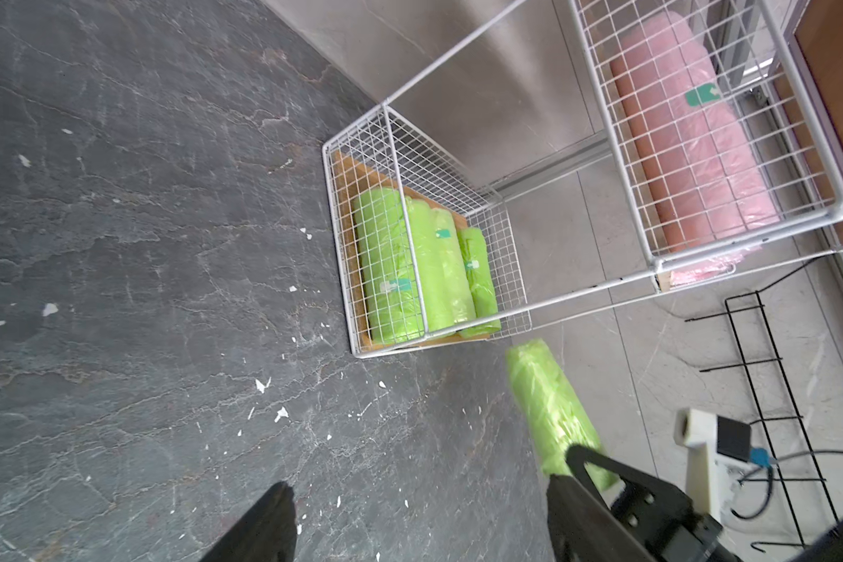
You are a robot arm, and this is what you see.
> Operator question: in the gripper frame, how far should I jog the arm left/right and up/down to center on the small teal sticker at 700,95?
Right by 6.2 in; up by 3.8 in
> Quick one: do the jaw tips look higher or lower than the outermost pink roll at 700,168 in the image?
Lower
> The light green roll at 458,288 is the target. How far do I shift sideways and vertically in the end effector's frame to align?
Right by 1.5 in; down by 3.0 in
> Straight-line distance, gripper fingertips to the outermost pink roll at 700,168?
About 8.6 in
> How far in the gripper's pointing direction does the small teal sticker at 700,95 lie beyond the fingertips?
About 6.6 in
